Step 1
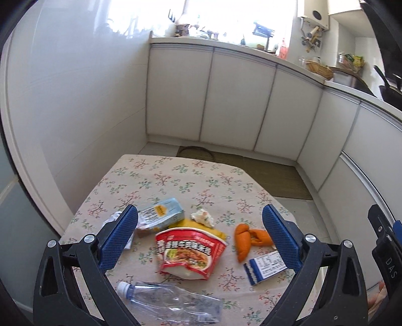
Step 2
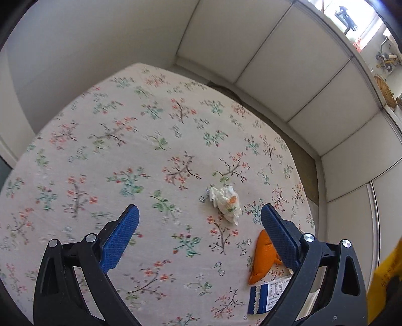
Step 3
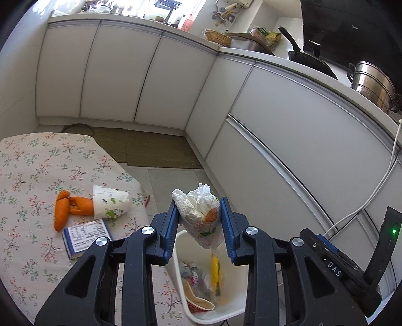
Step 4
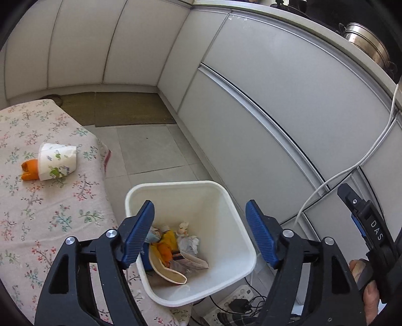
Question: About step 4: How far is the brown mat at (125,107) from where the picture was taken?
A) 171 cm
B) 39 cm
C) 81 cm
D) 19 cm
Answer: C

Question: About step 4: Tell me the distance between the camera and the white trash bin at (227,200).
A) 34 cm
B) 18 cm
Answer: A

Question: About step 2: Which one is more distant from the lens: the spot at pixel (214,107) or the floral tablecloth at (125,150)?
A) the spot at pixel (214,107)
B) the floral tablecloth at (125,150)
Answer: A

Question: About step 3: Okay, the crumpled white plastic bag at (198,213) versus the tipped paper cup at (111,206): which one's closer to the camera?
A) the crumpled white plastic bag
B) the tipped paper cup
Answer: A

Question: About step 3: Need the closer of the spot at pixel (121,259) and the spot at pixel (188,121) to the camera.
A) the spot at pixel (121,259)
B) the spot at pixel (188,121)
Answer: A

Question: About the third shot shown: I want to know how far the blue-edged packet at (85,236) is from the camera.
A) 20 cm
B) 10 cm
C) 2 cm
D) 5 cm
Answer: A

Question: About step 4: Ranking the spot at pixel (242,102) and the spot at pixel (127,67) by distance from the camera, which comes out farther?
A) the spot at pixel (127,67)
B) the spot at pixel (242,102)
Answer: A

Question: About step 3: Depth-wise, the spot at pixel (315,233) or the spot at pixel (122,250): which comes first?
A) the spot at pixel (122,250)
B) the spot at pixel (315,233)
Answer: A

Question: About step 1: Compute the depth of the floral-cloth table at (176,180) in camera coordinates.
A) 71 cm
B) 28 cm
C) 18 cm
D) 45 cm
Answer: D

